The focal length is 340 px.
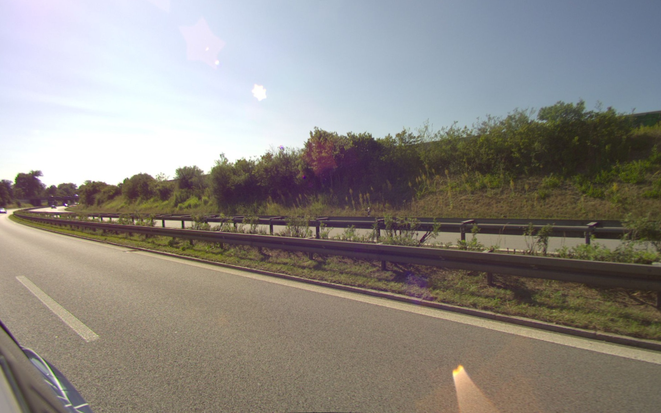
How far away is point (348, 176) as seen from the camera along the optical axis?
105 ft

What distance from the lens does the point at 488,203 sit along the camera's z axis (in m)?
21.9

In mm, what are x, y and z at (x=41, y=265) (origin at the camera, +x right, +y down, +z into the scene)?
(-8024, 1653, 9720)

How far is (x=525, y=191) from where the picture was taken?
21.4 m

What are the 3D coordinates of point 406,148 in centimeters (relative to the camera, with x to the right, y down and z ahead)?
(735, -500, 3099)

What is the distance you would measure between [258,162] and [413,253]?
129 ft

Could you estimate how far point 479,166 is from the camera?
2521 centimetres

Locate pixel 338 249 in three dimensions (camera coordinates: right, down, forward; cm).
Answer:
(27, 89, 709)

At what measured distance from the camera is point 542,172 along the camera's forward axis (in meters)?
21.9

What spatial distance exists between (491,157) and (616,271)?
22.0 metres

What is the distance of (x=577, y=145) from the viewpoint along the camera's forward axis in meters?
21.1

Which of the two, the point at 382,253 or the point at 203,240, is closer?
the point at 382,253

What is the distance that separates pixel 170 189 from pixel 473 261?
214 feet

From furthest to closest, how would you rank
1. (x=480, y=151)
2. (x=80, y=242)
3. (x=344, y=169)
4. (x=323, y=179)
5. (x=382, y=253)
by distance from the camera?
(x=323, y=179), (x=344, y=169), (x=480, y=151), (x=80, y=242), (x=382, y=253)

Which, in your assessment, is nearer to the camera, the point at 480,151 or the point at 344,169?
the point at 480,151

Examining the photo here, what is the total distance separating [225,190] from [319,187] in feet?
47.7

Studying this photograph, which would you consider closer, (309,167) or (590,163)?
(590,163)

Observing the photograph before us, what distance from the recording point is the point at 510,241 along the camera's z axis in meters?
9.40

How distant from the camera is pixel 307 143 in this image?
117ft

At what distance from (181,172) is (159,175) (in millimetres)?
14317

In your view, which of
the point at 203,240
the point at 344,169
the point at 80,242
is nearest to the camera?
the point at 203,240

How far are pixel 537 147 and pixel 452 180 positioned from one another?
19.6 ft

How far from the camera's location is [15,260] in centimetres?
1070
